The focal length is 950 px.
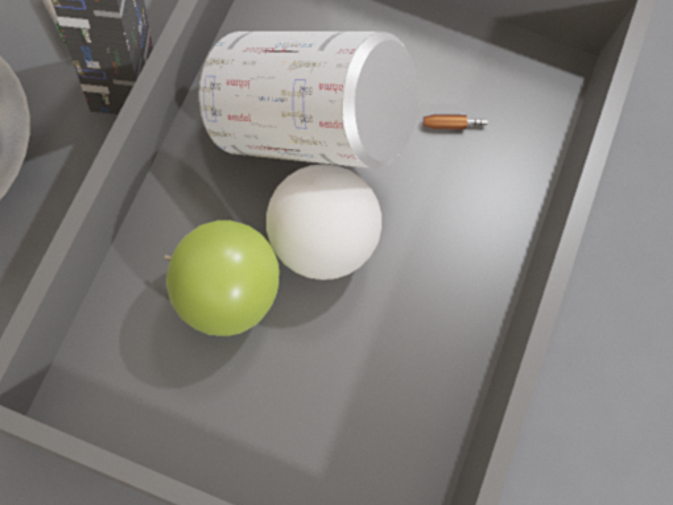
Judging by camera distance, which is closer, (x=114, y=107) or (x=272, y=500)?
(x=272, y=500)

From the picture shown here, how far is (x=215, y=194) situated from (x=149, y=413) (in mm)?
139

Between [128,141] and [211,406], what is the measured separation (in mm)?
158

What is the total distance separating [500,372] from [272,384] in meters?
0.13

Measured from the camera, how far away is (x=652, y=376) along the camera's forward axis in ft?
1.90

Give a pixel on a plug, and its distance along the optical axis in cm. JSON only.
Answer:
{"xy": [450, 121], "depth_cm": 60.8}

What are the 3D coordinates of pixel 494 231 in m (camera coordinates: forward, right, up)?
(0.597, 0.098, 0.013)

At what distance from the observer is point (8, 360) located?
0.47m

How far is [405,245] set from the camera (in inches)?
23.17

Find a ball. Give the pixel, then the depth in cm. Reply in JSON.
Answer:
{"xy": [323, 222], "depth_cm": 52.0}

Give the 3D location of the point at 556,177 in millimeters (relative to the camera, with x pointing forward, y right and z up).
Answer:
(612, 140, 48)

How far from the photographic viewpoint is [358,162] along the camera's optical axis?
20.31 inches

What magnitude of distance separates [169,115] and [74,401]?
0.596 ft

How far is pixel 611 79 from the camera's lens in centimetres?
55.7

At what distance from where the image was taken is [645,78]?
2.111 feet

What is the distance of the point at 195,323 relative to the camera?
522mm

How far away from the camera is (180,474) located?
1.756ft
